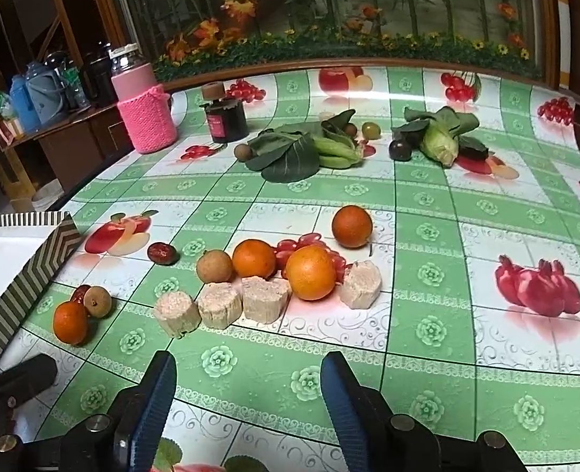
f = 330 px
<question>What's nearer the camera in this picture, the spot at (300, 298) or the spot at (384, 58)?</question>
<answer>That's the spot at (300, 298).</answer>
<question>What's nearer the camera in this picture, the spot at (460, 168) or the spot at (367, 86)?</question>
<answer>That's the spot at (460, 168).</answer>
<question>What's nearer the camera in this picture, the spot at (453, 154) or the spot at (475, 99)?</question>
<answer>That's the spot at (453, 154).</answer>
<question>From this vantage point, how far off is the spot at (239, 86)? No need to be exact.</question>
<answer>Maybe 567 mm.</answer>
